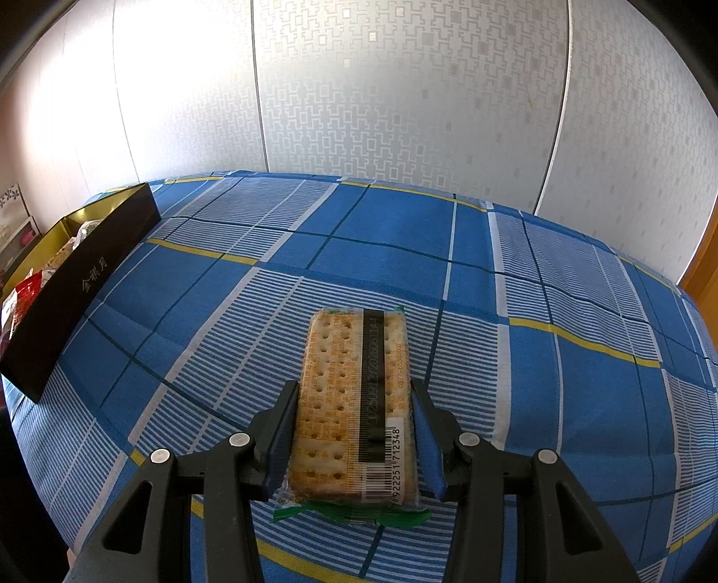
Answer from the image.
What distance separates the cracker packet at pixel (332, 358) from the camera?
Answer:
11.8cm
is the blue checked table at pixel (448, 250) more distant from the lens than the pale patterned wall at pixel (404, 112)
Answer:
no
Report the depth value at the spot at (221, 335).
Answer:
15.0cm
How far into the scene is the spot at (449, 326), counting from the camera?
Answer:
15.3cm
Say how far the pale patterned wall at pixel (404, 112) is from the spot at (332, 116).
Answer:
9.1cm
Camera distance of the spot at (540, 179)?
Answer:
25.6cm
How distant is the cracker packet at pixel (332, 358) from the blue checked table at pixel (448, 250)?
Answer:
13.6cm
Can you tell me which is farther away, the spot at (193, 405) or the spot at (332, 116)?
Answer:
the spot at (332, 116)
